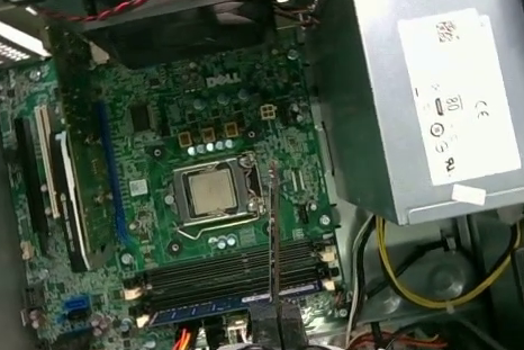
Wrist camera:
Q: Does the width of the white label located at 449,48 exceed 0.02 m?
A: yes
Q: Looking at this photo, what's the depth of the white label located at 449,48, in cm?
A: From the viewpoint of this photo, the white label located at 449,48 is 21.0 cm away.
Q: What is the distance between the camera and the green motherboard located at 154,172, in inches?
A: The estimated depth of the green motherboard located at 154,172 from the camera is 13.8 in.
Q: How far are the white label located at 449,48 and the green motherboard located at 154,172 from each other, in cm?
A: The distance from the white label located at 449,48 to the green motherboard located at 154,172 is 22.9 cm.
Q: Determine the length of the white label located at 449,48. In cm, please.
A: Along its longest axis, the white label located at 449,48 measures 7.8 cm.
